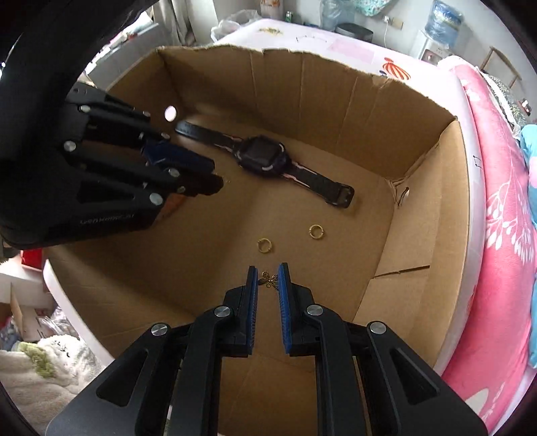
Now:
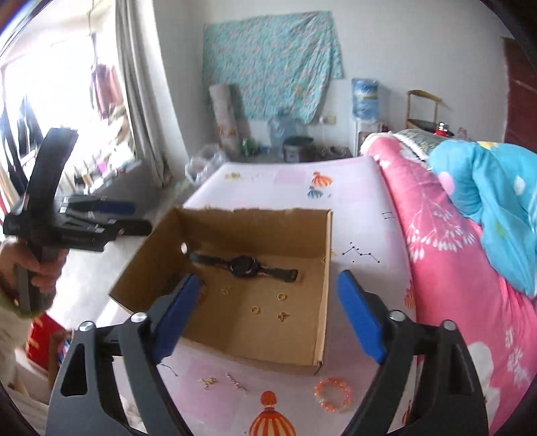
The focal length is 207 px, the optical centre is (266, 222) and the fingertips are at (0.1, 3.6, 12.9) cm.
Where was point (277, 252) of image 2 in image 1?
[326, 146]
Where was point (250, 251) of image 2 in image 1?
[279, 133]
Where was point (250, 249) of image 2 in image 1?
[278, 129]
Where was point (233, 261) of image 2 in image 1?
[245, 142]
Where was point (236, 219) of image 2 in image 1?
[264, 70]
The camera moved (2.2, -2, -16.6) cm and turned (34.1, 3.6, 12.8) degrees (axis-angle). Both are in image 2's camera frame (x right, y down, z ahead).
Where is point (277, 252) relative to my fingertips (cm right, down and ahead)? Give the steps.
Match in image 1: (326, 146)
Lens distortion: small
Corrected for the turn = (326, 146) rotated by (-34.1, -3.6, -12.8) degrees = (306, 263)
Shift in x = 306 - 277 = 29 px
Pixels from centre = 306 - 266 = 40 px
Depth = (focal length * move right - pixels from centre * move ahead) / shift = (207 * 2.2 - 40 * (-16.6)) / 29 = (455.4 - (-664)) / 29 = 1119.4 / 29 = 38.6 cm
Right of the camera = (x - centre x) * depth / focal length = (277 - 266) * 38.6 / 207 = 2.1 cm
Down from the camera = (y - centre y) * depth / focal length = (252 - 222) * 38.6 / 207 = 5.6 cm
Offset = (right, down, depth) - fingertips = (2.1, 5.6, 38.6) - (0.1, 3.6, 12.9) = (2.0, 2.0, 25.7) cm
Between the fingers? no
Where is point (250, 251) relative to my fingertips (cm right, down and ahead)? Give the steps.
Match in image 1: (279, 133)
Lens distortion: too large to triangulate
Estimated depth ≈ 39.5 cm
Right of the camera ≈ -3.0 cm
Down from the camera ≈ 5.7 cm
Offset = (right, down, depth) - fingertips = (-3.0, 5.7, 39.5) - (0.1, 3.6, 12.9) = (-3.1, 2.1, 26.6) cm
Between the fingers? no
